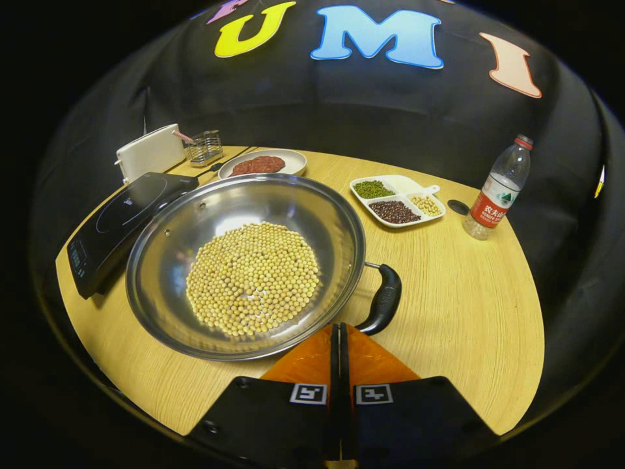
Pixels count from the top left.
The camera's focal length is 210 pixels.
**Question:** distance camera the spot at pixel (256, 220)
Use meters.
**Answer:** about 0.308 meters

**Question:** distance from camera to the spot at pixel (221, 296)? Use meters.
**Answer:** about 0.217 meters

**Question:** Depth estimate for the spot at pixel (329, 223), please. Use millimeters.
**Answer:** about 254 millimeters

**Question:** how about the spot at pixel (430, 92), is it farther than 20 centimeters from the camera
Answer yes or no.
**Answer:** yes

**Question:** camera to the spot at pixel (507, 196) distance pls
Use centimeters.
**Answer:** about 21.6 centimeters

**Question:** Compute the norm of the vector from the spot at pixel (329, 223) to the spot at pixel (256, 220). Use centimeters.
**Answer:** about 12.0 centimeters

